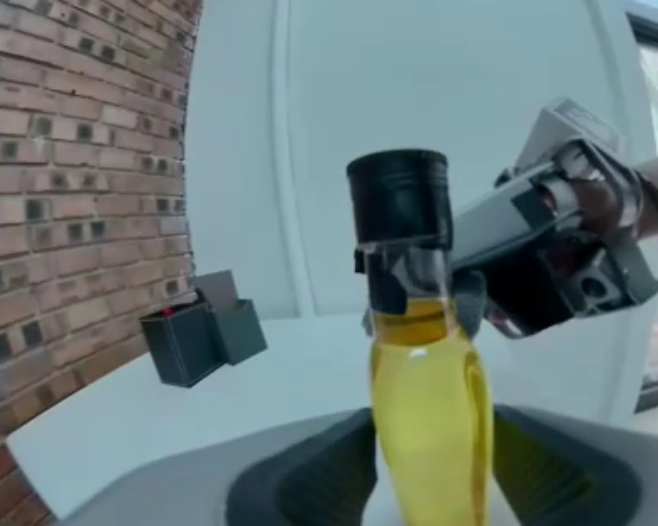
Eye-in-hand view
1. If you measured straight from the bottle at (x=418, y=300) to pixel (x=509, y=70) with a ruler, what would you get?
709 mm
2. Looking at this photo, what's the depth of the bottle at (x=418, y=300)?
68 mm
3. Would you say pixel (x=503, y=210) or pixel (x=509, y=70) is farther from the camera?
Pixel (x=509, y=70)
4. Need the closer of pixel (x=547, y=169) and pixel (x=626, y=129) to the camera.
Pixel (x=547, y=169)
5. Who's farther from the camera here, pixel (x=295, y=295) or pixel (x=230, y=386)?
Pixel (x=295, y=295)
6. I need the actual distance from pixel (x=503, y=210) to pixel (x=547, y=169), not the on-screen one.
43 mm
